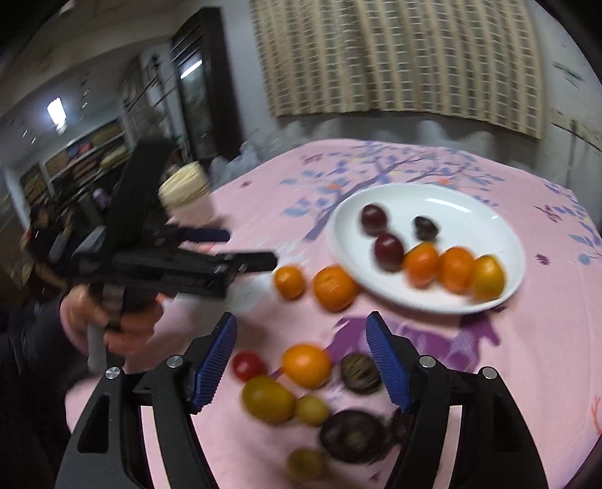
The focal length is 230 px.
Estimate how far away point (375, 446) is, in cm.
10.7
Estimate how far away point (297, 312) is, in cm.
23.4
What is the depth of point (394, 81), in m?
0.681
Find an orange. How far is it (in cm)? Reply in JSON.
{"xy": [335, 289], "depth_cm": 21.0}
